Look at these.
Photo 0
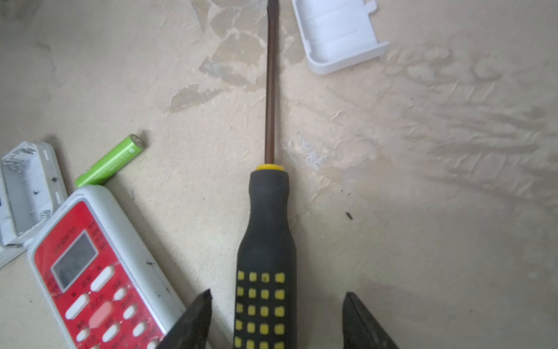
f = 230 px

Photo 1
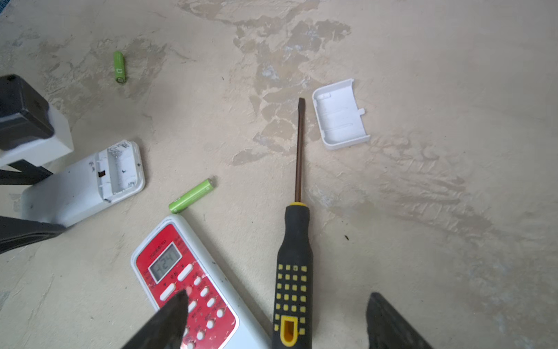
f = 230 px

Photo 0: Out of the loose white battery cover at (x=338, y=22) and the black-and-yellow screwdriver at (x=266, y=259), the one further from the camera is the loose white battery cover.
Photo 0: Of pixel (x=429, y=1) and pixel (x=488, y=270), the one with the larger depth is pixel (x=429, y=1).
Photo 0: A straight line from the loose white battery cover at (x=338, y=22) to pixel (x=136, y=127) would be 0.13 m long.
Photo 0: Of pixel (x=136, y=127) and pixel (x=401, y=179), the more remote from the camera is pixel (x=136, y=127).
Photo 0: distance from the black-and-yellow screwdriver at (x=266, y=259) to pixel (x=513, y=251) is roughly 0.10 m
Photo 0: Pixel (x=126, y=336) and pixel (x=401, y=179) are 0.14 m apart.
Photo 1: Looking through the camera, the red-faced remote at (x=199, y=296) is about 0.17 m away.
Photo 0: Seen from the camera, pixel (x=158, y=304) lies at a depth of 0.11 m.
